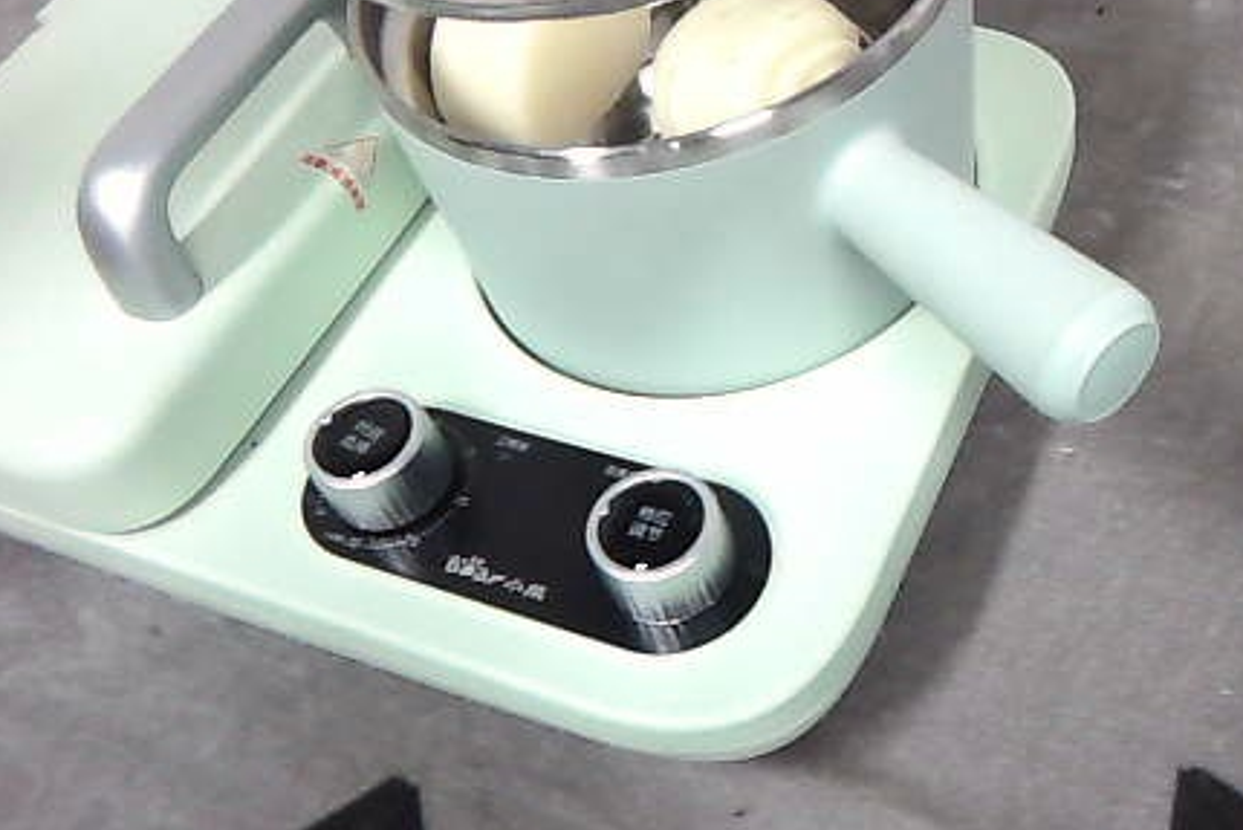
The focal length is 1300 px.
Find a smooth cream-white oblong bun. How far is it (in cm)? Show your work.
Pixel: (755, 44)
Edges: (655, 82), (839, 13)
Span in pixels = √((839 - 655)² + (82 - 13)²) = 197 px
Real span ≈ 5.0 cm
Depth = focal length × real span / span in pixels = 1300 × 5.0 / 197 = 33.0 cm
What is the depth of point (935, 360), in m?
0.346
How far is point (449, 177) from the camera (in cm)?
31.0
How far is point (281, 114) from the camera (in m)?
0.371
